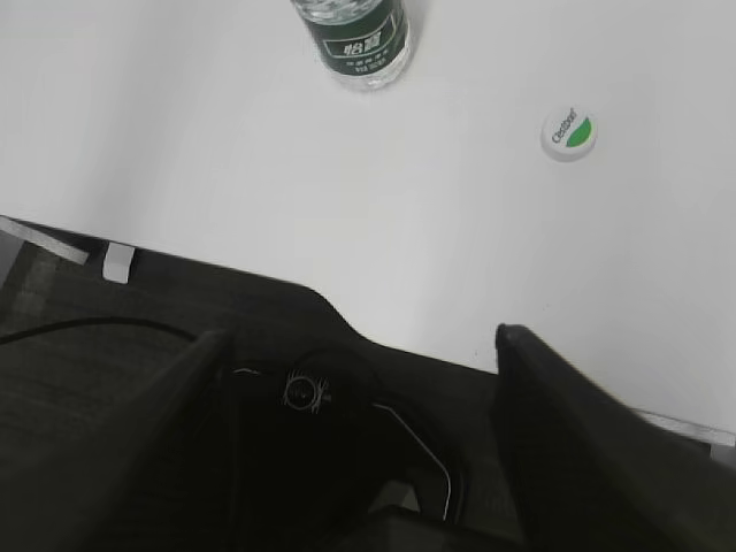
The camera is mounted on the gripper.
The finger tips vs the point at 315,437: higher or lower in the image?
The finger tips are higher in the image.
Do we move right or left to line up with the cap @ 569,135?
The cap @ 569,135? right.
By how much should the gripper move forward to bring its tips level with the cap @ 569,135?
About 8.6 inches.
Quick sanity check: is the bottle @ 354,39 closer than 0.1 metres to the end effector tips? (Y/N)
N
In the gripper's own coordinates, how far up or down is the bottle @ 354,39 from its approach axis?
You'd move 2.1 inches up.
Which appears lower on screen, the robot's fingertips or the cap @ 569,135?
In the picture, the robot's fingertips appear lower than the cap @ 569,135.
